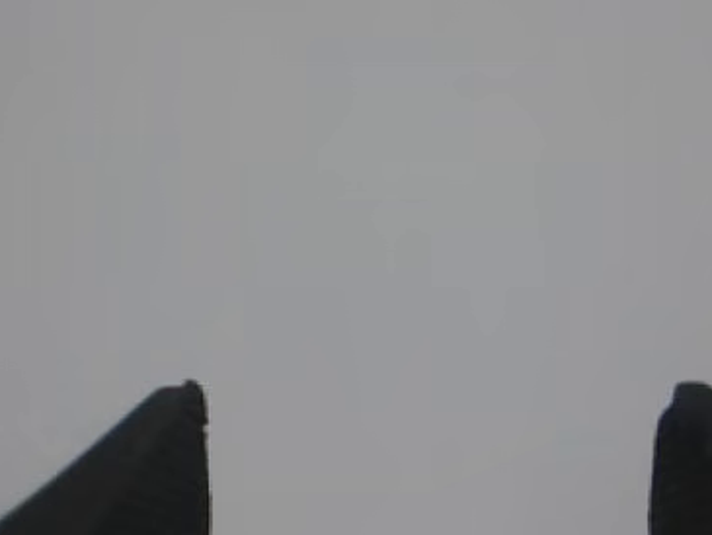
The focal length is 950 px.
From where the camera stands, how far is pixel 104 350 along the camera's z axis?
0.52m

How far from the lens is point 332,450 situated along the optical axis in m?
0.51

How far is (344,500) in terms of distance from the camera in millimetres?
512

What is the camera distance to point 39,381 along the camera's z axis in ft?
1.74

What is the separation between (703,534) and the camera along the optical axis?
100 mm

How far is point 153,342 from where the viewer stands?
0.51 meters

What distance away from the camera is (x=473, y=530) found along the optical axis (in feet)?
1.65

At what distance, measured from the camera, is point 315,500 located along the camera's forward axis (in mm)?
515
